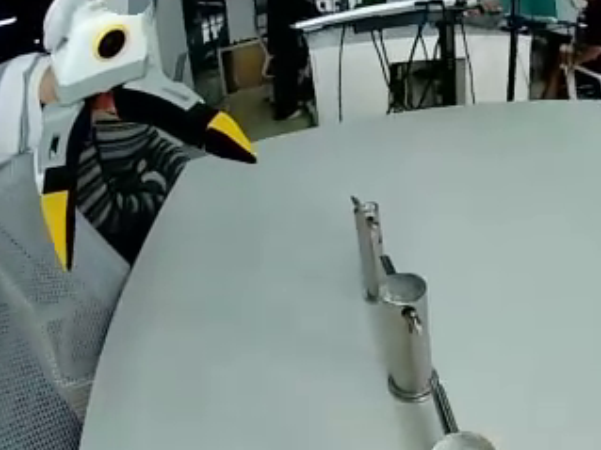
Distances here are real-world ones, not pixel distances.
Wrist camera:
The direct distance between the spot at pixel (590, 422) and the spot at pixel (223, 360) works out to 204 mm.
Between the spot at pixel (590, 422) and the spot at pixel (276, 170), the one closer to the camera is the spot at pixel (590, 422).
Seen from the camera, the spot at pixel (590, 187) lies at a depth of 304 mm.
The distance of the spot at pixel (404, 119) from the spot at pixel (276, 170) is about 215 mm.
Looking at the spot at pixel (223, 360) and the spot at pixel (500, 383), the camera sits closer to the spot at pixel (500, 383).
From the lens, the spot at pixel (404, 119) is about 560 mm away.
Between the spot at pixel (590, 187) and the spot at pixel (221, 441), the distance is 369 mm.
